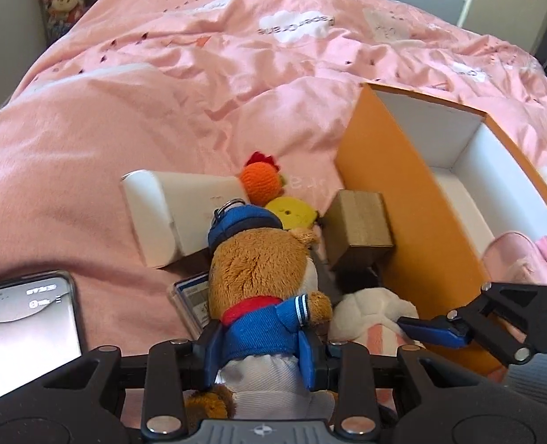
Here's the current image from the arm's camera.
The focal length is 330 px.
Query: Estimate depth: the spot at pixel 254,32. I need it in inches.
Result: 24.0
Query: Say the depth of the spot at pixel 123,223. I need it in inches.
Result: 6.6
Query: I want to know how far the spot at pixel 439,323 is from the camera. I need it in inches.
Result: 6.9
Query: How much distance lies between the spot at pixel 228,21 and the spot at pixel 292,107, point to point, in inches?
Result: 14.1
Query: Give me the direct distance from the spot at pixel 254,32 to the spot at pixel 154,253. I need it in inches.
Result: 23.8
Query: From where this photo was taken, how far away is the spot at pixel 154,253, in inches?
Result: 6.9
